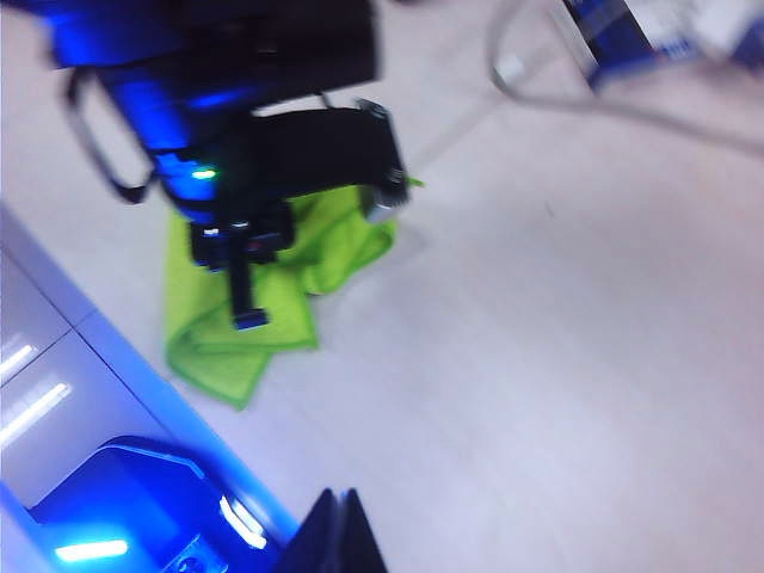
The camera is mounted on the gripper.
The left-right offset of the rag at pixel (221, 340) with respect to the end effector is 10.7 centimetres to the left.
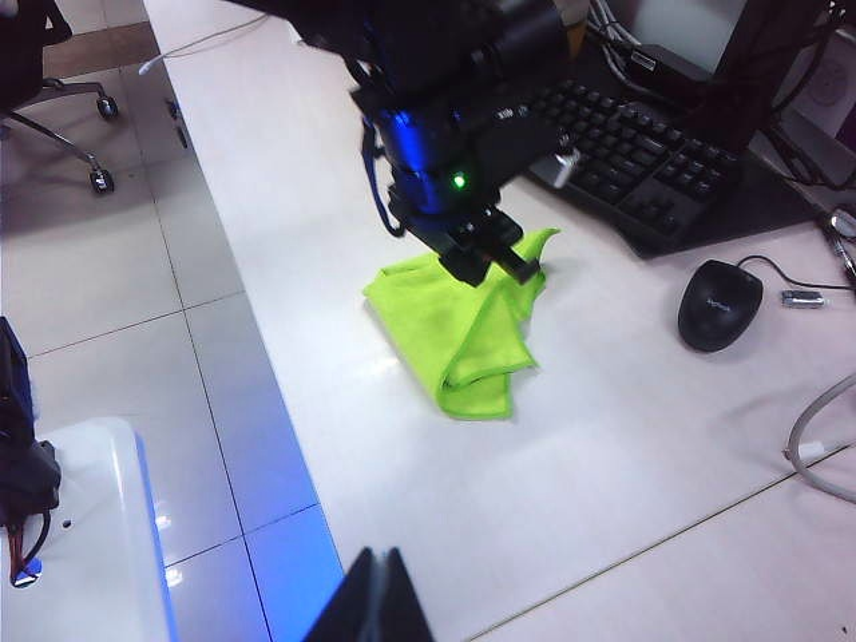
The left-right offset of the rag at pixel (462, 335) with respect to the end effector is 2.4 centimetres to the right.
